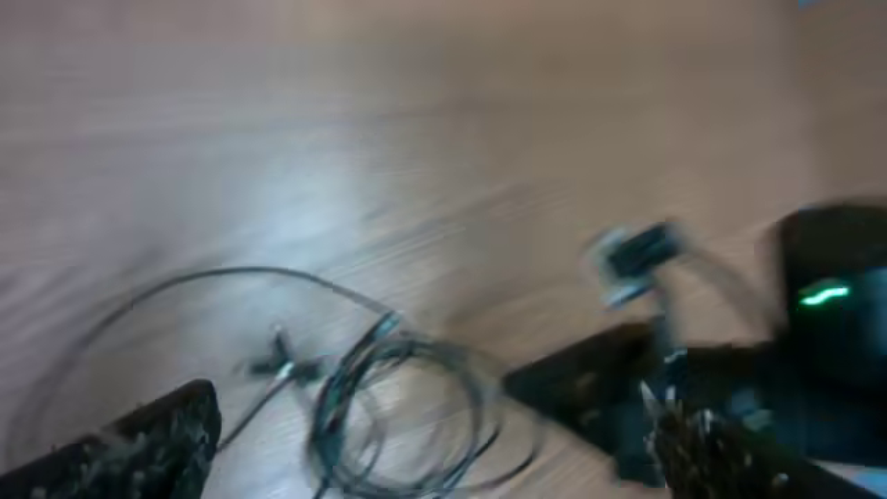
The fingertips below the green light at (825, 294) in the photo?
yes
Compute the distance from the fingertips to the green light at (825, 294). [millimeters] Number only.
181
